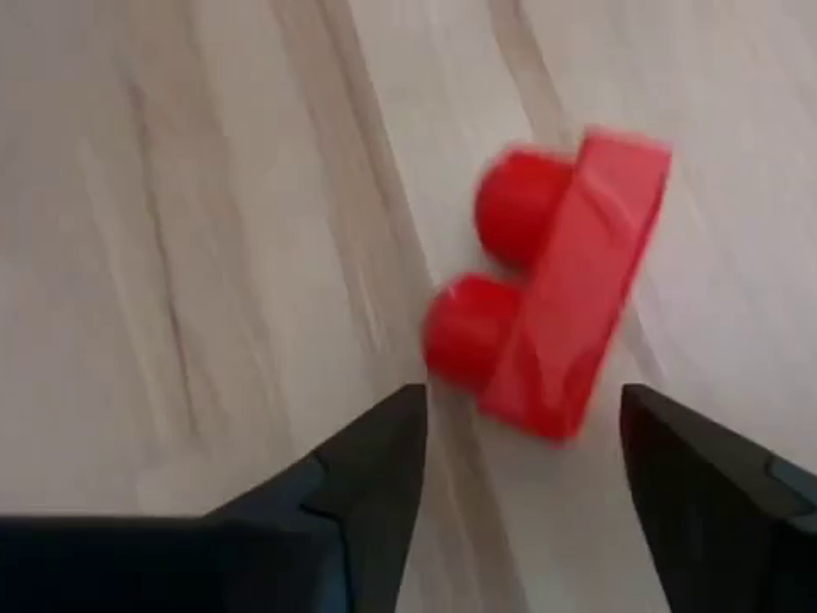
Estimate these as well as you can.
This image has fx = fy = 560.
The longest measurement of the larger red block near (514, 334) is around 6.0 centimetres.
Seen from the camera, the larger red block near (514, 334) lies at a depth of 10.9 centimetres.
